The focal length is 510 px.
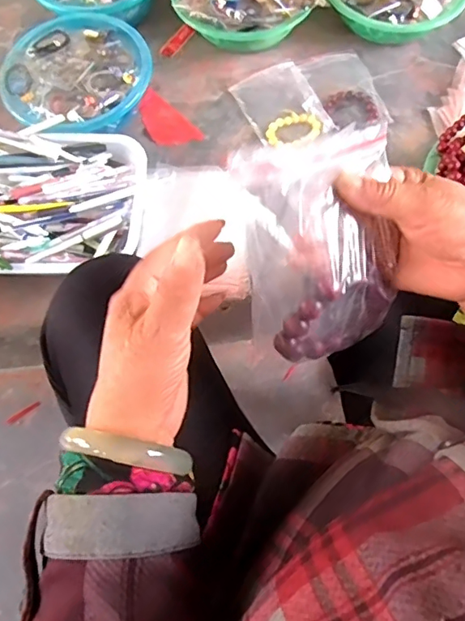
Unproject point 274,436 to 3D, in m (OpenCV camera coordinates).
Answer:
(0.066, 0.198, 0.805)

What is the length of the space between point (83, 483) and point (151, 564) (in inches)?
2.08

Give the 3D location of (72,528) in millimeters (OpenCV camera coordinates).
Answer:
(-80, 109, 258)

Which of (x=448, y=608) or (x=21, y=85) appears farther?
(x=21, y=85)

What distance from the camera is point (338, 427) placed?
34.9cm

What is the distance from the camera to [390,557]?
19.4cm

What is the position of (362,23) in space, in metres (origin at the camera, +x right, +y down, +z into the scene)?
(0.206, -0.455, 0.790)

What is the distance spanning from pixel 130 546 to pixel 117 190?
50.4 centimetres

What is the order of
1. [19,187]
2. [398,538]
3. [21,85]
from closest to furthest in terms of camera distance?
[398,538] → [19,187] → [21,85]

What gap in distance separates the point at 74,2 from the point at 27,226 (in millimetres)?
428

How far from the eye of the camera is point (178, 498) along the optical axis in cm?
28.0

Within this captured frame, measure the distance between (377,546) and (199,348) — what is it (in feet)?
0.949

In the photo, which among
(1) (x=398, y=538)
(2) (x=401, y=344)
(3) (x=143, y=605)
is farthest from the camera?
(2) (x=401, y=344)

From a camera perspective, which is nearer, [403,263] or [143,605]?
[143,605]

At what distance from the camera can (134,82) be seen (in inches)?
30.15

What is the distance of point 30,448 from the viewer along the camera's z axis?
79.8 centimetres

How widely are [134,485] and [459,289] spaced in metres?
0.225

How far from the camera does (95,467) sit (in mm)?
264

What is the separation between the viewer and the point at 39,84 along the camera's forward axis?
748 mm

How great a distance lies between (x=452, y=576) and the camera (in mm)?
178

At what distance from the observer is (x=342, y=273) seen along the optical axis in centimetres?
31.5

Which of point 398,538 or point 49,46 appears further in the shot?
point 49,46
